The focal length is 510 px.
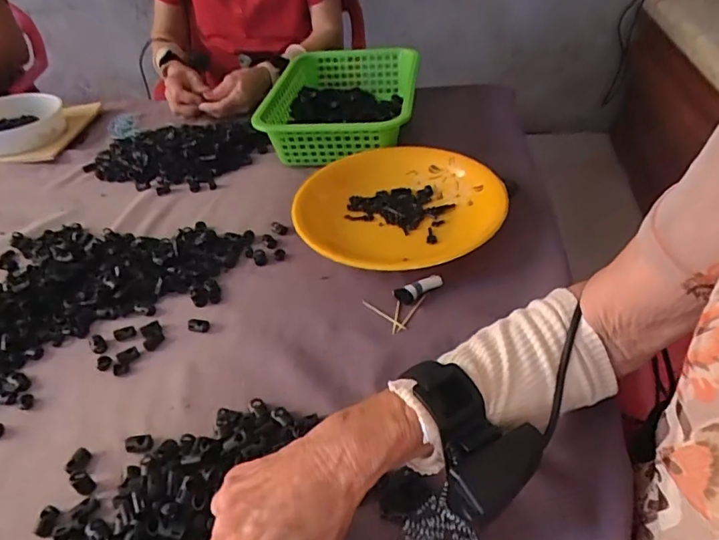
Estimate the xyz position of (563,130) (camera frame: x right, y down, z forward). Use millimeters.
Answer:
(708, -483, 1768)

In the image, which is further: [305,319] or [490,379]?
[305,319]

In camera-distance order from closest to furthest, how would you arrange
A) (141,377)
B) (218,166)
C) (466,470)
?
(466,470) → (141,377) → (218,166)

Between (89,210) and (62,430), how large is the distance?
0.374m

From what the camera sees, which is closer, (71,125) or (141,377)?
(141,377)

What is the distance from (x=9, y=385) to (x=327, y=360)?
29.8cm

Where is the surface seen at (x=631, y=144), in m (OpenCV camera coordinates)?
(0.836, -0.384, 1.564)

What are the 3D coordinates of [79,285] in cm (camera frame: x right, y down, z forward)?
(-31.2, 1.7, 56.9)

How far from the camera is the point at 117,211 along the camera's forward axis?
712 mm

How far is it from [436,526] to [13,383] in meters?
0.404

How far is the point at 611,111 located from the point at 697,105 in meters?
0.358

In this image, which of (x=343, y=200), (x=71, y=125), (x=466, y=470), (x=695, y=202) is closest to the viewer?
(x=695, y=202)

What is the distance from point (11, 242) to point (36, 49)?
0.976 metres

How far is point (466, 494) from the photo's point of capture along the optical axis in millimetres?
296

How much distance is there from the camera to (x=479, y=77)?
1.419 m

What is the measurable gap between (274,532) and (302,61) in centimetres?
77.3

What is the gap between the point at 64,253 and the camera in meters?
0.604

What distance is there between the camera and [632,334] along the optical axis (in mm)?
333

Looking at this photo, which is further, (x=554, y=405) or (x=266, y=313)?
(x=266, y=313)

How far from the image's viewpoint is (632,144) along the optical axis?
1.565 m

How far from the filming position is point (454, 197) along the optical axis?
642 mm

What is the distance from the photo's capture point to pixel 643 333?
1.084 feet

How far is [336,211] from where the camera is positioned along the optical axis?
637 mm
